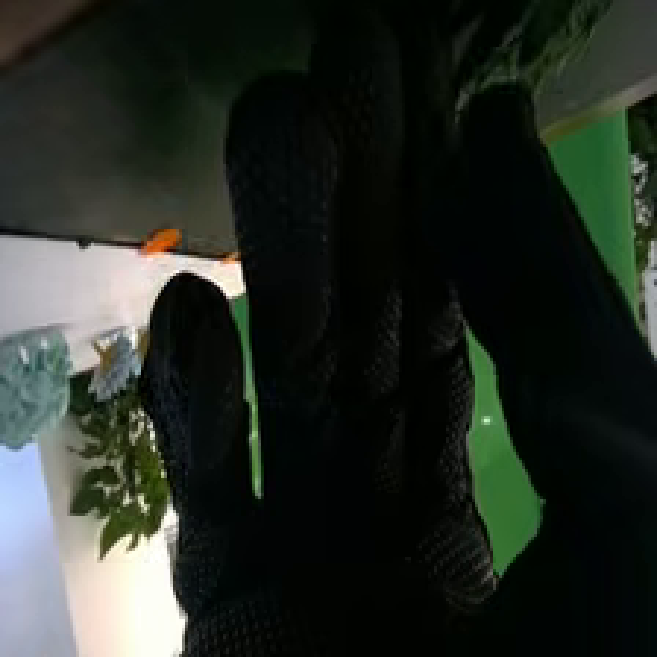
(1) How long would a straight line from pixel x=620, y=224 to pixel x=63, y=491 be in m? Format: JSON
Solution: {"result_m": 3.50}
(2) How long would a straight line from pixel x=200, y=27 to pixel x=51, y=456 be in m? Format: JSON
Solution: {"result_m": 3.20}
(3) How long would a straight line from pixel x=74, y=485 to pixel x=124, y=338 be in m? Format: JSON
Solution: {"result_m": 3.06}
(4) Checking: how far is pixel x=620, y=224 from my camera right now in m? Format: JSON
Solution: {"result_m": 1.20}
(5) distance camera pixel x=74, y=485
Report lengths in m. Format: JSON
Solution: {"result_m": 2.61}
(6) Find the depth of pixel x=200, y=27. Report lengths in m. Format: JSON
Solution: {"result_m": 0.06}
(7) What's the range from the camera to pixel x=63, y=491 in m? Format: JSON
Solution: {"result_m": 2.51}
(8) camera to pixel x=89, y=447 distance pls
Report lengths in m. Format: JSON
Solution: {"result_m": 2.75}
